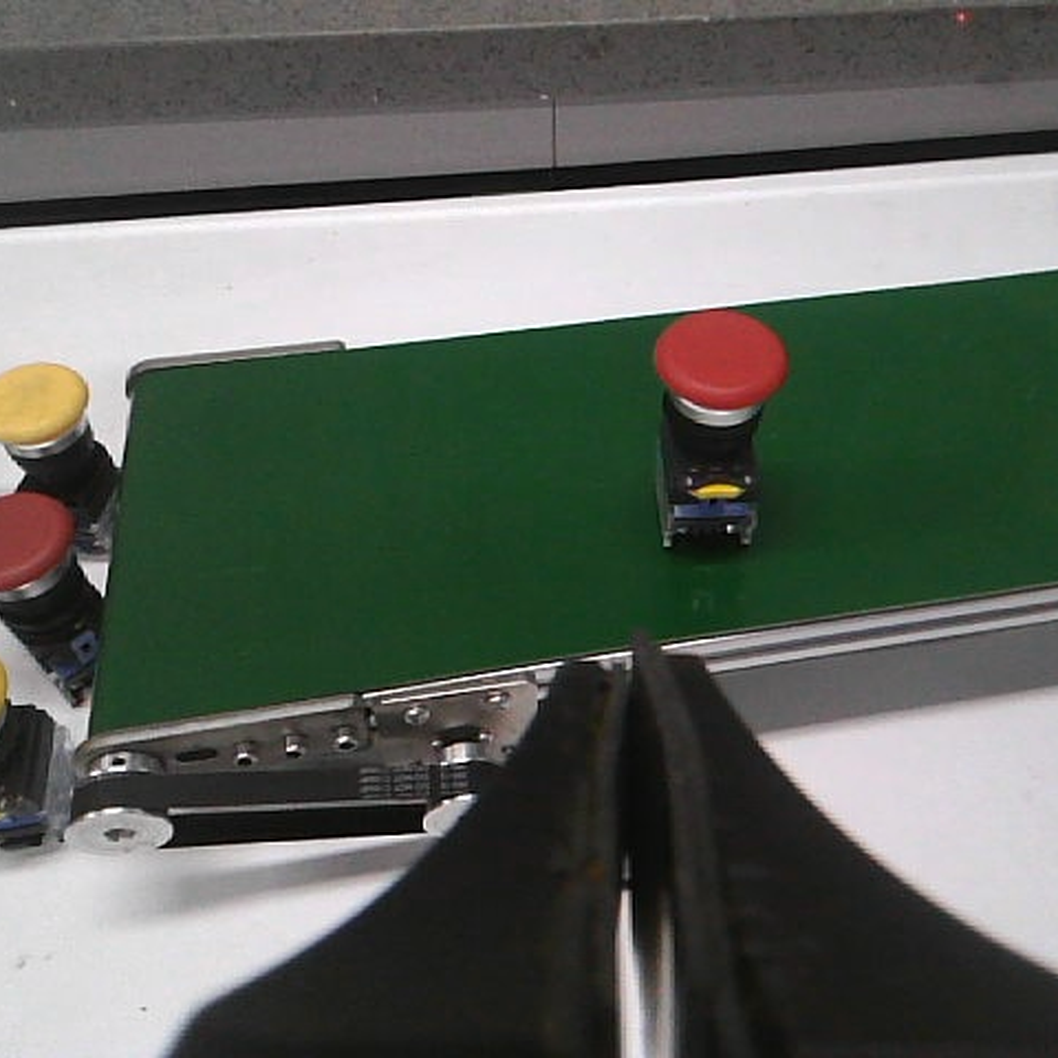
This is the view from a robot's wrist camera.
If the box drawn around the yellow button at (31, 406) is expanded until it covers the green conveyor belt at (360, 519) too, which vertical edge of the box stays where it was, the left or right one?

left

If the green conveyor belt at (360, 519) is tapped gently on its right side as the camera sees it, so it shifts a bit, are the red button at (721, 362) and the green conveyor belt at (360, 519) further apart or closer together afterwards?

further apart

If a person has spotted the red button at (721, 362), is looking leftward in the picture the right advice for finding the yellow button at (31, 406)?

yes

